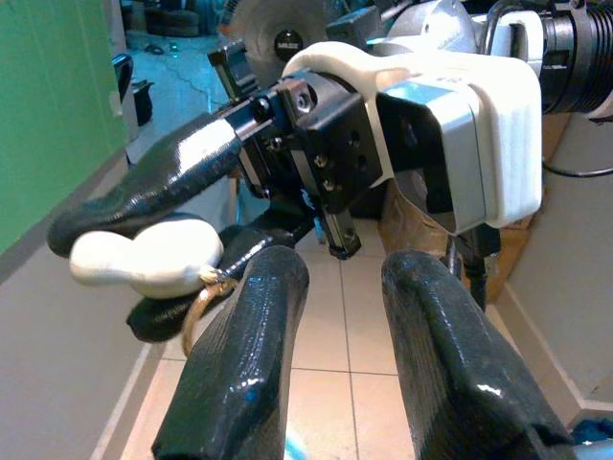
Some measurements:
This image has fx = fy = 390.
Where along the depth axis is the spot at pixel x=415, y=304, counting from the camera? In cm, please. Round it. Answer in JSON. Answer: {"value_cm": 8}
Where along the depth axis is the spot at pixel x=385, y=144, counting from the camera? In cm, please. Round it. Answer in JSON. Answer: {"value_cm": 13}
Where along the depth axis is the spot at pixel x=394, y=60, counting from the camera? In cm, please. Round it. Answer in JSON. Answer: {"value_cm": 12}
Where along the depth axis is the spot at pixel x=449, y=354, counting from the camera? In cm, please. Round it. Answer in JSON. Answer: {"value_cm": 6}
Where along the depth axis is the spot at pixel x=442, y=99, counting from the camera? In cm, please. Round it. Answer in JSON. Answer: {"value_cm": 10}
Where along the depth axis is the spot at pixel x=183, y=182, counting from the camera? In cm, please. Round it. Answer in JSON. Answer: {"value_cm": 11}
